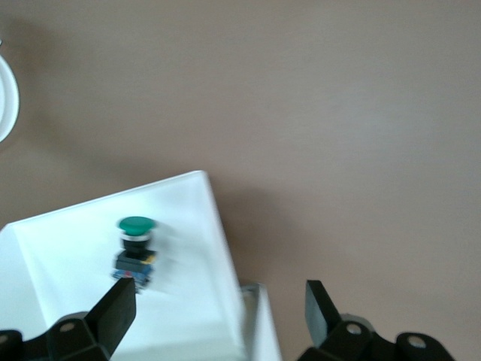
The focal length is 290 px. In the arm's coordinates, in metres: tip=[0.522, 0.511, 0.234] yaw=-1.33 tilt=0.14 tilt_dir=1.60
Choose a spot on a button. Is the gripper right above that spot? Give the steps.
Button: at (135, 248)
Where the gripper would land: (255, 210)
Offset right in the image ≈ -0.134 m
Offset up in the image ≈ -0.032 m
Image right, in the arm's axes = (cos(yaw), sin(yaw)) = (cos(-1.33), sin(-1.33)) = (0.238, -0.971)
Image up, in the arm's axes = (-sin(yaw), cos(yaw)) = (0.971, 0.238)
Move = offset right × image right + offset up × image up = -0.134 × (0.238, -0.971) + (-0.032) × (0.971, 0.238) = (-0.063, 0.122) m
New position = tip + move = (0.522, 0.511) + (-0.063, 0.122) = (0.459, 0.633) m
Length of the move = √((-0.063)² + 0.122²) = 0.137 m
Lined up (within 0.02 m)? 0.137 ≥ 0.02, so no
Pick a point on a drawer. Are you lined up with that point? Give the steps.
Drawer: at (61, 277)
Where the gripper would land: (255, 210)
Offset right in the image ≈ -0.266 m
Offset up in the image ≈ -0.089 m
Image right, in the arm's axes = (cos(yaw), sin(yaw)) = (cos(-1.33), sin(-1.33)) = (0.238, -0.971)
Image up, in the arm's axes = (-sin(yaw), cos(yaw)) = (0.971, 0.238)
Move = offset right × image right + offset up × image up = -0.266 × (0.238, -0.971) + (-0.089) × (0.971, 0.238) = (-0.150, 0.237) m
New position = tip + move = (0.522, 0.511) + (-0.150, 0.237) = (0.372, 0.748) m
Length of the move = √((-0.150)² + 0.237²) = 0.280 m
Lined up (within 0.02 m)? 0.280 ≥ 0.02, so no
